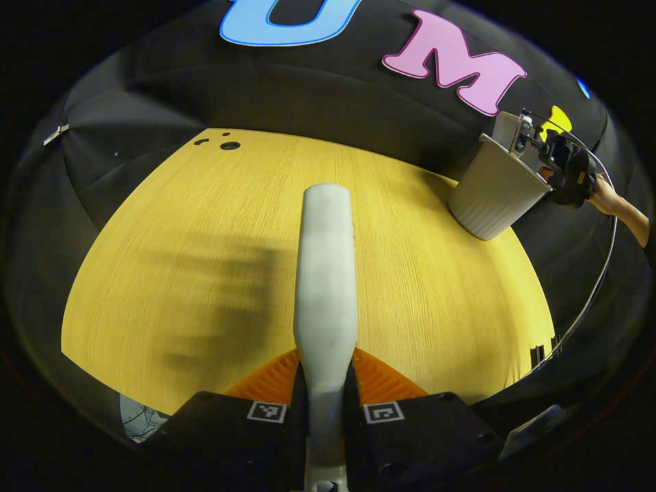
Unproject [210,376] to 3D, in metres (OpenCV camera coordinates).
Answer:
(-0.136, 0.173, 0.183)

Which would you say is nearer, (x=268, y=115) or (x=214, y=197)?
(x=214, y=197)

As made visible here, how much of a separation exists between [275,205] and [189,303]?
0.237 metres

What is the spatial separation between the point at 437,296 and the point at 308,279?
30.4cm

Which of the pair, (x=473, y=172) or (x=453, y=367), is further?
(x=473, y=172)

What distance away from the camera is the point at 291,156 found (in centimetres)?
50.1

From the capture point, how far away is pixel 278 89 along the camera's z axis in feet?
1.372

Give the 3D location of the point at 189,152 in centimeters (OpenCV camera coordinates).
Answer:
(-35.8, -28.2, 43.7)

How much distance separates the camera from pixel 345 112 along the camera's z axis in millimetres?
488

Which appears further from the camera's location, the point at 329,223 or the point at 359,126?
the point at 359,126

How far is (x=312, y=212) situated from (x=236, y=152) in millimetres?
458

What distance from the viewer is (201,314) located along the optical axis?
9.04 inches

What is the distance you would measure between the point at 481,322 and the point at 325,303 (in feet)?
1.258

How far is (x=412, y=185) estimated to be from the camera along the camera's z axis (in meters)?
0.549

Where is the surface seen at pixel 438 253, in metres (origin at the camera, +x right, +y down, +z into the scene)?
(0.224, 0.017, 0.403)

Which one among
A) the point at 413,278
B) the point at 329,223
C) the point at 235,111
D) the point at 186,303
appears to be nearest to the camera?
the point at 329,223

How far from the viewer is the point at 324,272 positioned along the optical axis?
0.121 metres

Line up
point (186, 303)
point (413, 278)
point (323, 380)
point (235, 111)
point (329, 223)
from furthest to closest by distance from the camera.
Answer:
point (235, 111) > point (413, 278) > point (186, 303) > point (329, 223) > point (323, 380)

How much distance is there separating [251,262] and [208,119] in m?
0.570

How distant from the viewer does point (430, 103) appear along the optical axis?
42.0 cm

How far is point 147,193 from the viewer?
1.065 ft

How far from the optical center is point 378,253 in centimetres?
36.5

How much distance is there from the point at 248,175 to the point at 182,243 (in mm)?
217
